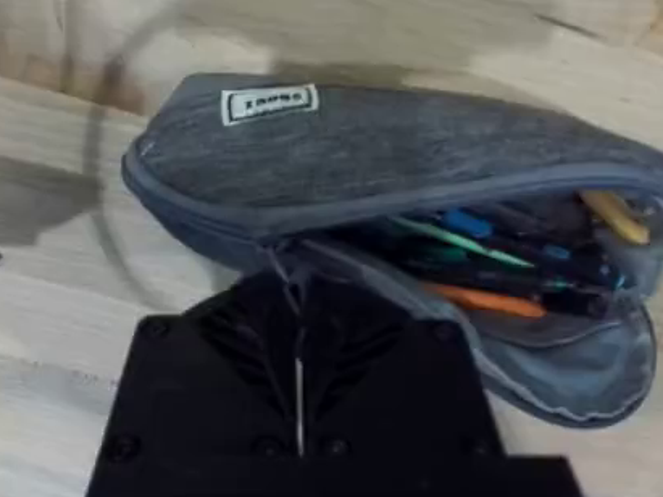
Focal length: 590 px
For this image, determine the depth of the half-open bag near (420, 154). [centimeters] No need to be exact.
Estimated at 20 centimeters.
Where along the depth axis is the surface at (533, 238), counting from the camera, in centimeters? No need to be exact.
27 centimeters.
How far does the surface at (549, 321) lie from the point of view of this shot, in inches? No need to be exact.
I'd estimate 11 inches.
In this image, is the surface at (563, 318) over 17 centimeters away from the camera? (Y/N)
Y
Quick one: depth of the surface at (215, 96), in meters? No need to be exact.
Roughly 0.23 meters from the viewpoint.
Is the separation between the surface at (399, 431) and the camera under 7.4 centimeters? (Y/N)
N
